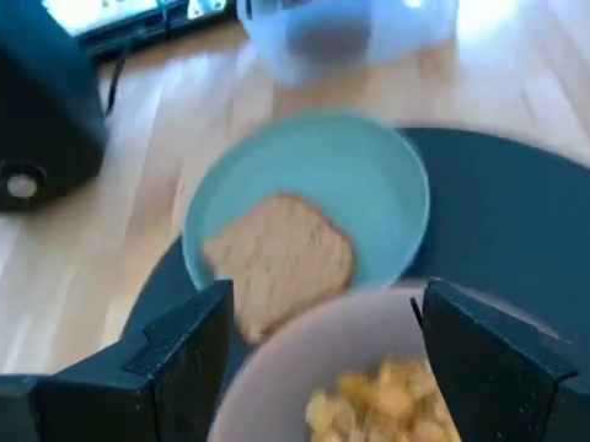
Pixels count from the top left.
1. Distance of the bowl at column 381, row 370 from the lens?
(a) 21.1 centimetres (b) 11.0 centimetres
(a) 21.1 centimetres
2. Point column 259, row 171 is how far from the camera?
(a) 33.9 centimetres (b) 49.4 centimetres
(a) 33.9 centimetres
3. quick q: point column 520, row 205 farther from cam than point column 586, row 297?
(a) Yes (b) No
(a) Yes
